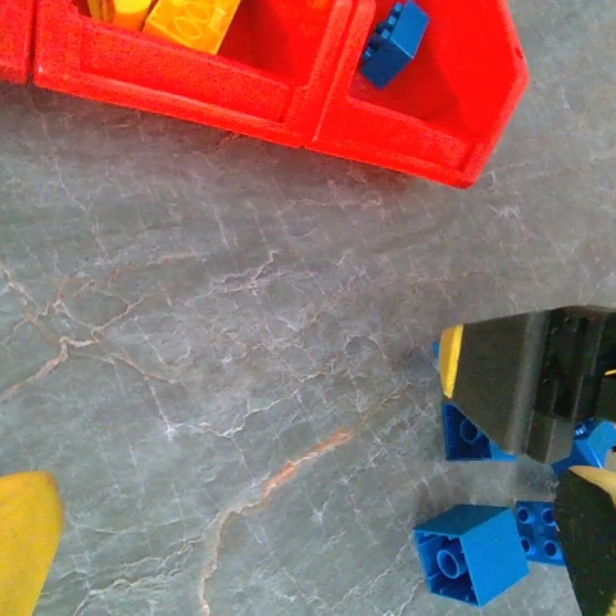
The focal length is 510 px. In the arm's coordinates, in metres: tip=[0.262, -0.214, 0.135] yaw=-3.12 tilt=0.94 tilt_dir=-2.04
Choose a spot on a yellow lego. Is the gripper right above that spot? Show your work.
Yellow lego: at (196, 25)
Spot straight below the gripper: (133, 493)
Gap right in the picture ≈ 0.000 m
Gap up in the picture ≈ 0.206 m
Picture right, in the arm's axes = (cos(yaw), sin(yaw)) = (cos(-3.12), sin(-3.12)) = (-1.000, -0.022)
Picture up, in the arm's axes = (-sin(yaw), cos(yaw)) = (0.022, -1.000)
Move = gap right × picture right + gap up × picture up = 0.000 × (-1.000, -0.022) + 0.206 × (0.022, -1.000) = (0.005, -0.206) m
New position = tip + move = (0.262, -0.214) + (0.005, -0.206) = (0.267, -0.420) m
Length of the move = √(0.005² + (-0.206)²) = 0.206 m
Lined up (within 0.02 m)? 0.206 ≥ 0.02, so no
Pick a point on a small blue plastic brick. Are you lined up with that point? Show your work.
Small blue plastic brick: at (471, 552)
Spot straight below the gripper: (133, 493)
Gap right in the picture ≈ 0.145 m
Gap up in the picture ≈ -0.027 m
Picture right, in the arm's axes = (cos(yaw), sin(yaw)) = (cos(-3.12), sin(-3.12)) = (-1.000, -0.022)
Picture up, in the arm's axes = (-sin(yaw), cos(yaw)) = (0.022, -1.000)
Move = gap right × picture right + gap up × picture up = 0.145 × (-1.000, -0.022) + (-0.027) × (0.022, -1.000) = (-0.146, 0.024) m
New position = tip + move = (0.262, -0.214) + (-0.146, 0.024) = (0.116, -0.190) m
Length of the move = √((-0.146)² + 0.024²) = 0.148 m
Lined up (within 0.02 m)? 0.148 ≥ 0.02, so no
